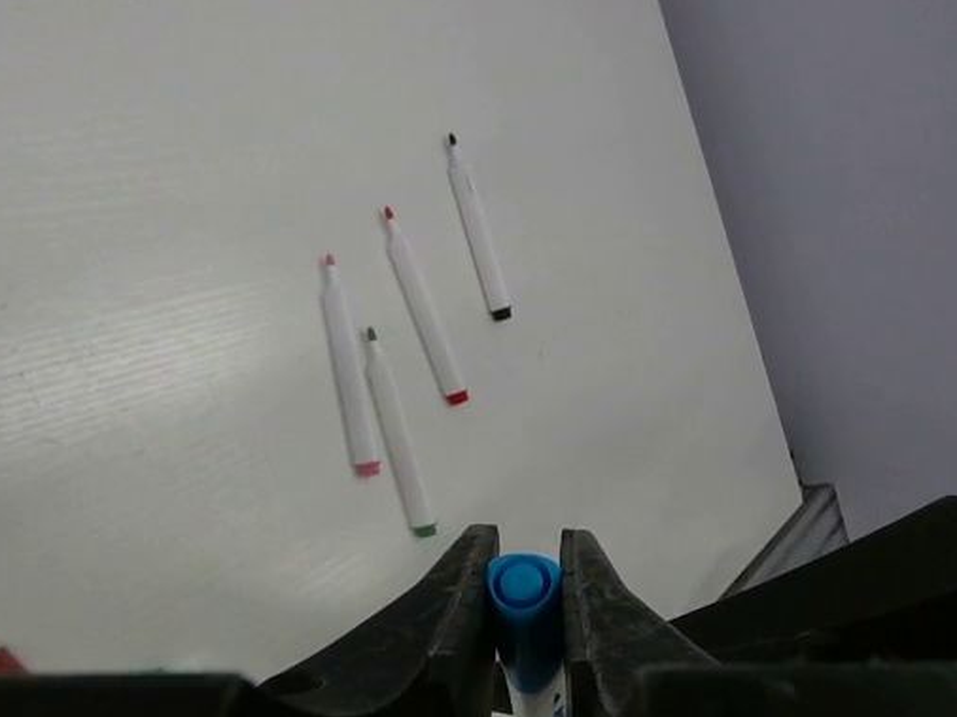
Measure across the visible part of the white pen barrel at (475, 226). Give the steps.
True size ≈ 8.8 cm
Edges: (458, 165), (500, 311)
Apparent size = sqrt((500 - 458)^2 + (311 - 165)^2) = 152 px
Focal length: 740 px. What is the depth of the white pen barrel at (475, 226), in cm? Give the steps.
Depth = focal length * true size / apparent size = 740 * 8.8 / 152 = 42.8 cm
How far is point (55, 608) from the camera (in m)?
0.27
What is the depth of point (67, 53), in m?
0.29
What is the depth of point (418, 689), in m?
0.07
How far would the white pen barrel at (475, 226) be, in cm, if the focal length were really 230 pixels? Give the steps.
Depth = focal length * true size / apparent size = 230 * 8.8 / 152 = 13.3 cm
